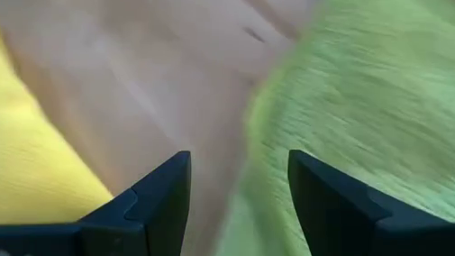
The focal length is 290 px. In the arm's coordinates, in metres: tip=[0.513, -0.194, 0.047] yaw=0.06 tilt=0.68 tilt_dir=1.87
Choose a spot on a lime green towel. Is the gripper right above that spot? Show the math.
Lime green towel: pixel (377, 99)
Spot straight below the gripper: (250, 174)
Error right in the image ≈ 0.066 m
Error up in the image ≈ 0.037 m
Image right, in the arm's axes = (cos(yaw), sin(yaw)) = (cos(0.06), sin(0.06)) = (0.998, 0.060)
Image up, in the arm's axes = (-sin(yaw), cos(yaw)) = (-0.060, 0.998)
Move = error right × image right + error up × image up = 0.066 × (0.998, 0.060) + 0.037 × (-0.060, 0.998) = (0.064, 0.041) m
New position = tip + move = (0.513, -0.194) + (0.064, 0.041) = (0.577, -0.153) m
Length of the move = √(0.064² + 0.041²) = 0.076 m
Lined up (within 0.02 m)? 0.076 ≥ 0.02, so no
